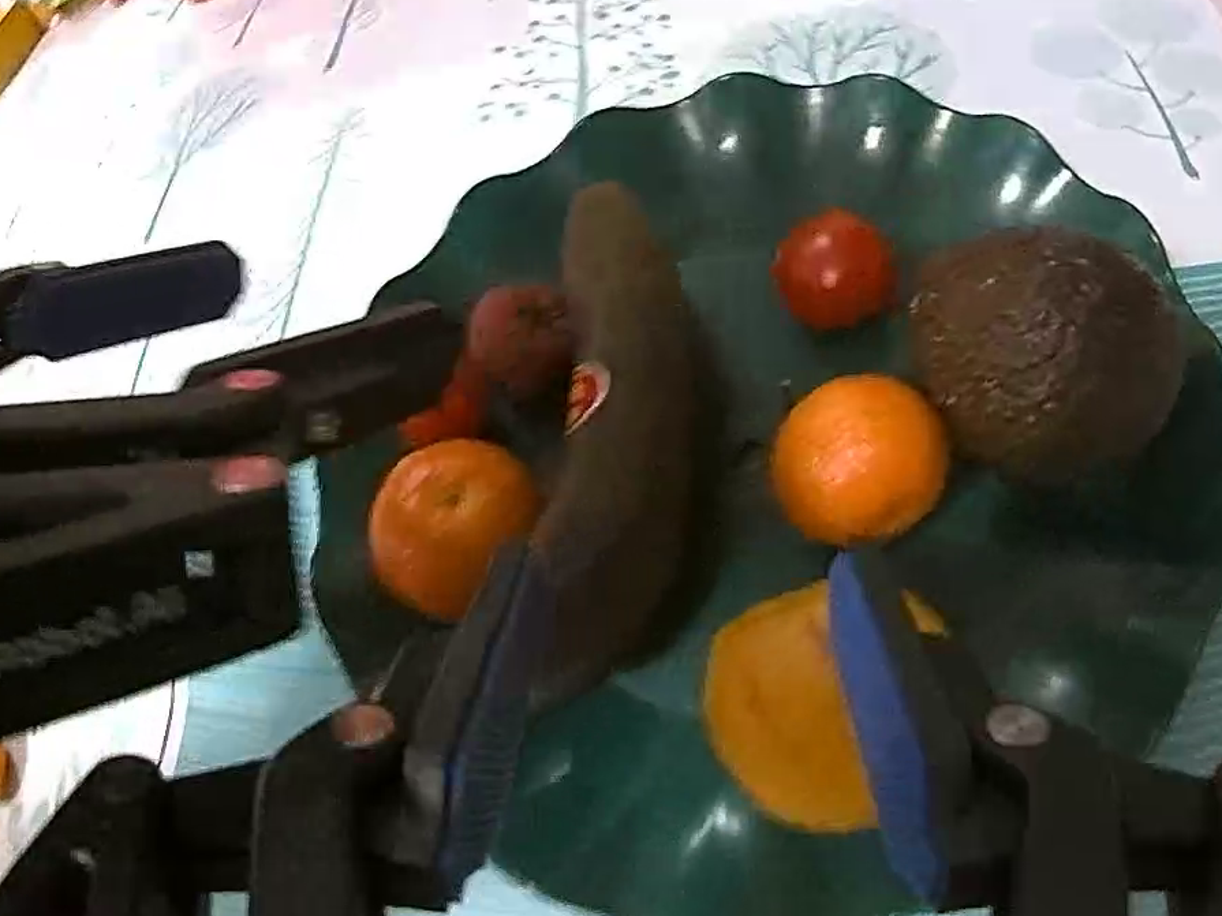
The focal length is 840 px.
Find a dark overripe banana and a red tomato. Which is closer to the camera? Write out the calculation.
Dark overripe banana: pixel (627, 445), depth ~ 18.2 cm
Red tomato: pixel (830, 266), depth ~ 21.0 cm
Compare the depths: 18.2 < 21.0
Closer to the camera: dark overripe banana
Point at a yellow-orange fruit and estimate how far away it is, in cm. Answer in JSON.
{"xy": [780, 720], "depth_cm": 13.5}
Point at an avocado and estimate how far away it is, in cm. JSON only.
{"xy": [1047, 350], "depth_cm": 15.6}
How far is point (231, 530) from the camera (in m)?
0.08
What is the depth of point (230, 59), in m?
0.41
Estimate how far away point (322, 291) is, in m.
0.29
